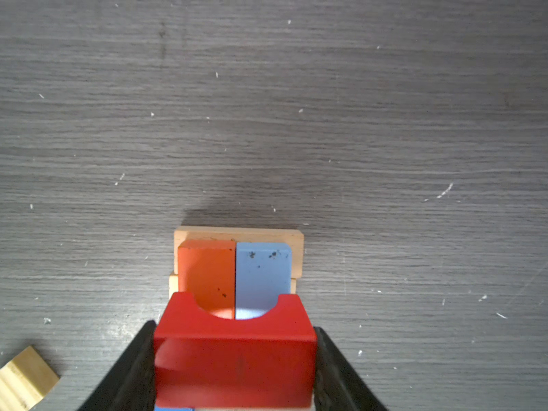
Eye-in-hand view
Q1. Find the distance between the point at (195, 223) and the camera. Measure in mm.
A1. 139

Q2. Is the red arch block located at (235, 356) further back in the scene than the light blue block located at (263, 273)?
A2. nope

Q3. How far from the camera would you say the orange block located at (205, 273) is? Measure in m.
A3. 0.113

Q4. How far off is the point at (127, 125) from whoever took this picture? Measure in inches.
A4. 5.0

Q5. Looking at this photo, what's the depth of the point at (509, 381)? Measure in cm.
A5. 17.5

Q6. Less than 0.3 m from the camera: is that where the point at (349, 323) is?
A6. yep

